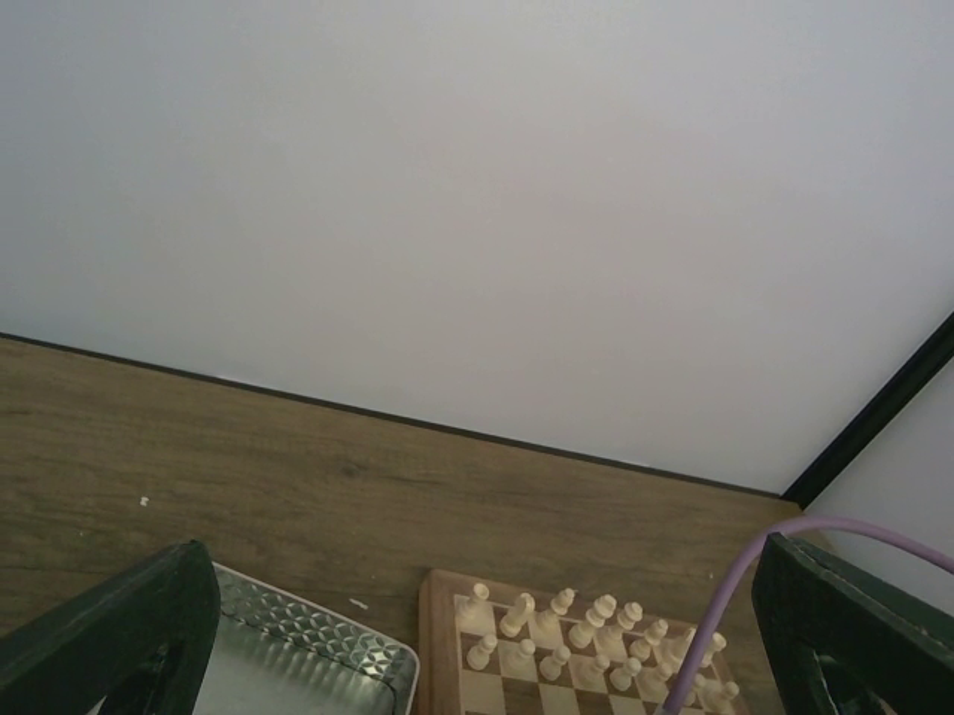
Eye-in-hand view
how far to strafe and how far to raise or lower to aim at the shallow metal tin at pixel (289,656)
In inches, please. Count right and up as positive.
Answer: [-5.1, -10.7]
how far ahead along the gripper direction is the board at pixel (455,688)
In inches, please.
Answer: 7.7
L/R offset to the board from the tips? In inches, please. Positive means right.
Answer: -0.8
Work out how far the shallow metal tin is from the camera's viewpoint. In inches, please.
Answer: 15.3
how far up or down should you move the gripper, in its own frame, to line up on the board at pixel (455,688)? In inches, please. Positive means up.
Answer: -11.8
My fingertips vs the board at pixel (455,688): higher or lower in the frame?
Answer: higher
